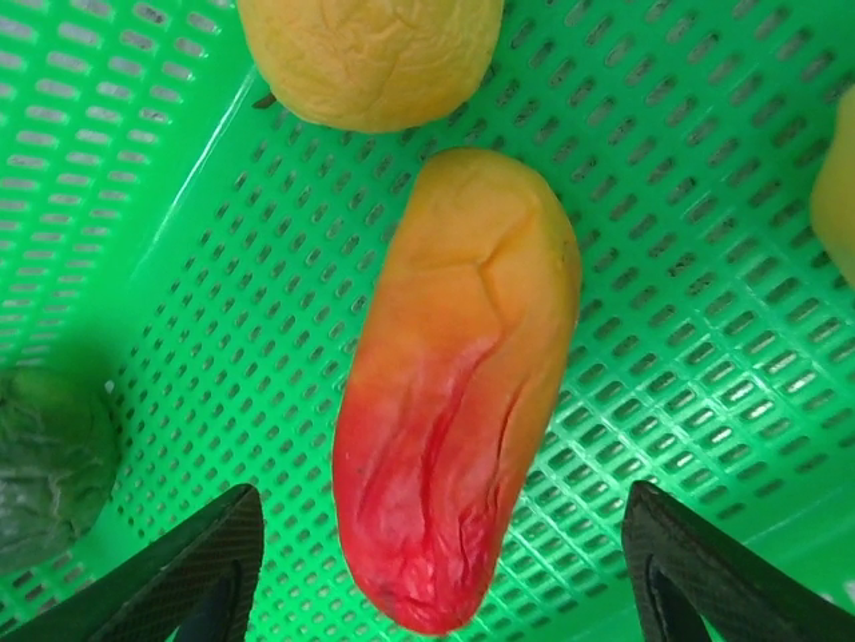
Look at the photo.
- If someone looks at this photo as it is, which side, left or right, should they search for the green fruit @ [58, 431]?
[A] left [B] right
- [A]
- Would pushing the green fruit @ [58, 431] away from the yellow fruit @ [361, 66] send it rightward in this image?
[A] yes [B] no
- [B]
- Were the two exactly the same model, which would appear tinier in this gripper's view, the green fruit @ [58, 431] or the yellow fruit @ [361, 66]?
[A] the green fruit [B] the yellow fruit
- [A]
